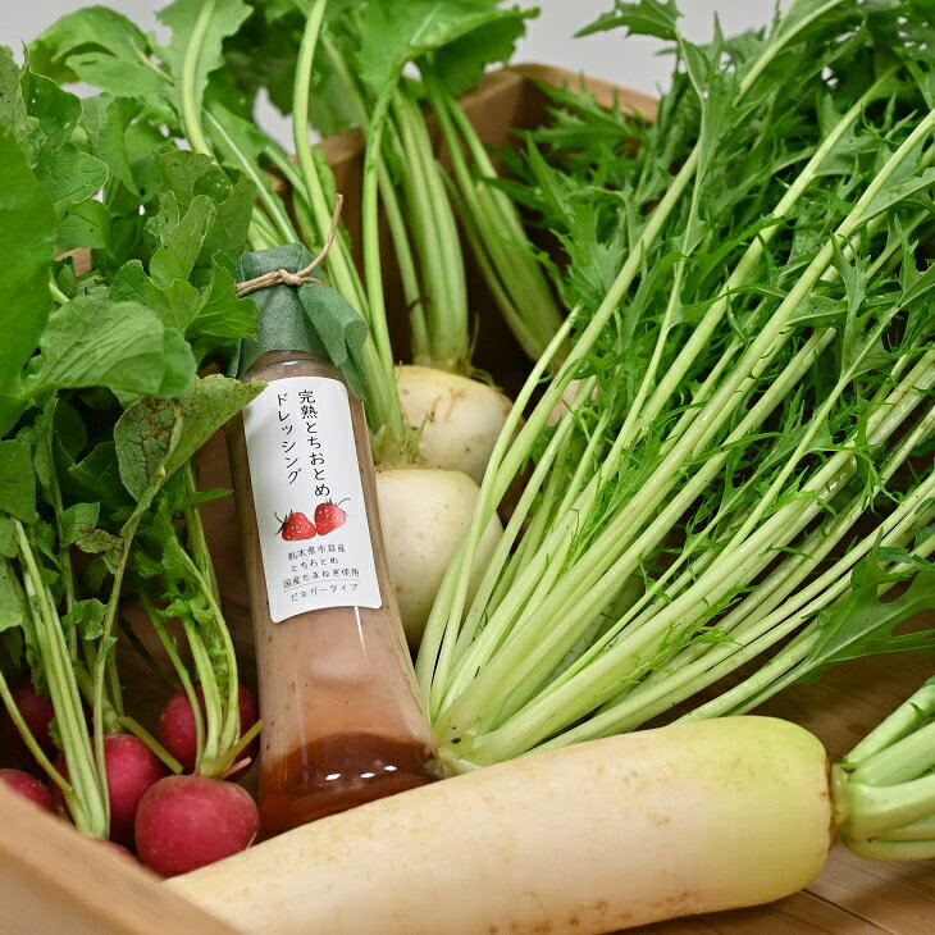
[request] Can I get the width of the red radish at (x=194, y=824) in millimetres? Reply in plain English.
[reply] I'd estimate 41 mm.
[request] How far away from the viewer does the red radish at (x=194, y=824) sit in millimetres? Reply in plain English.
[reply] The depth is 622 mm.
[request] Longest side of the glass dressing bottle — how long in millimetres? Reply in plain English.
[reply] Roughly 196 mm.
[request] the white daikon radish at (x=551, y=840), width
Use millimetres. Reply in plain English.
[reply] roughly 60 mm
